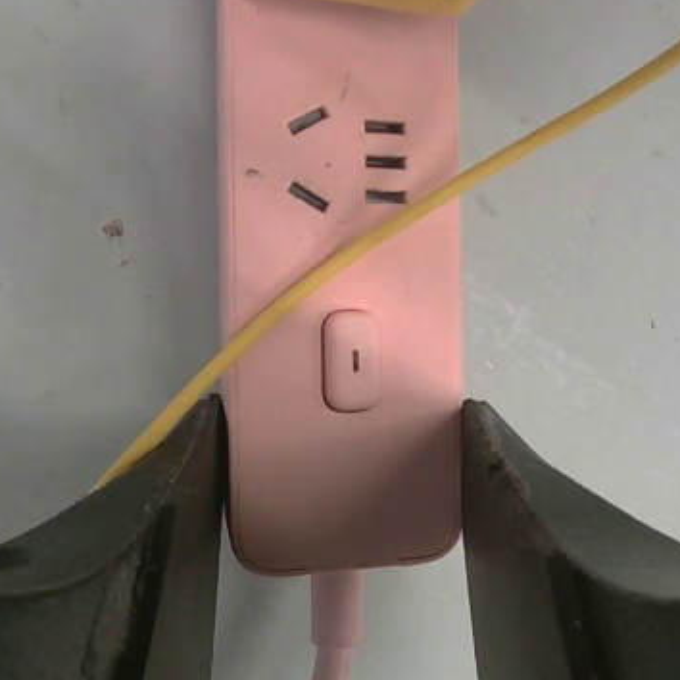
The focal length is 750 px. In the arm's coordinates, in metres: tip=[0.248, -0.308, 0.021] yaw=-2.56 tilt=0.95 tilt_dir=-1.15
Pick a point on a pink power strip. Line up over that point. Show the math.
Pink power strip: at (344, 492)
Going straight down, the gripper lands at: (348, 423)
Gap right in the image ≈ -0.002 m
Gap up in the image ≈ -0.013 m
Image right, in the arm's axes = (cos(yaw), sin(yaw)) = (cos(-2.56), sin(-2.56)) = (-0.836, -0.549)
Image up, in the arm's axes = (-sin(yaw), cos(yaw)) = (0.549, -0.836)
Move = gap right · image right + gap up · image up = -0.002 · (-0.836, -0.549) + (-0.013) · (0.549, -0.836) = (-0.005, 0.012) m
Target = tip + move = (0.248, -0.308) + (-0.005, 0.012) = (0.243, -0.296) m
Distance to move = √((-0.005)² + 0.012²) = 0.013 m
Lined up already (within 0.02 m)? 0.013 < 0.02, so yes
